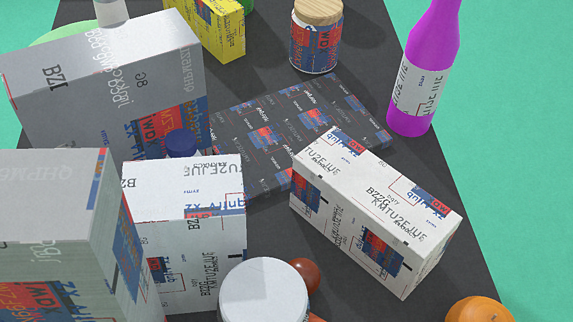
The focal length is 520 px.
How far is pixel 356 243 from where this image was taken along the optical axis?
0.545m

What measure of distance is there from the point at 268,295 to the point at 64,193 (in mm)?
197

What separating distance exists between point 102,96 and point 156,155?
0.348 feet

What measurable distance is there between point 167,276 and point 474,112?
1451 millimetres

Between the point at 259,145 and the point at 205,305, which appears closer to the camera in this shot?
the point at 205,305

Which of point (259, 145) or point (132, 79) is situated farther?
point (259, 145)

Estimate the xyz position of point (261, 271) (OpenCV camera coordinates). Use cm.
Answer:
(-2.0, 8.8, 41.0)

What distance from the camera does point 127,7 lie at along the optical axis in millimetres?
850

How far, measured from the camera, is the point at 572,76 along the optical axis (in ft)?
6.004

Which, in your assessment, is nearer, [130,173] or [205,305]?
[130,173]

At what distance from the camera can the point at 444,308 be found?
0.539 m

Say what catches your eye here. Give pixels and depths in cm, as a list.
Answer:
- jar [315,34]: 70.4 cm
- box [188,225]: 40.0 cm
- book [290,131]: 67.2 cm

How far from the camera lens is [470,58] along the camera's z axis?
1869mm

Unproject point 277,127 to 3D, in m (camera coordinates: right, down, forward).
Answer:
(-0.011, -0.044, 0.676)

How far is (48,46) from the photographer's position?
1.506 feet

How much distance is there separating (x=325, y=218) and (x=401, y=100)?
7.74 inches

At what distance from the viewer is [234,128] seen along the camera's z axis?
2.203 ft

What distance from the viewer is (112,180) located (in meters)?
0.274
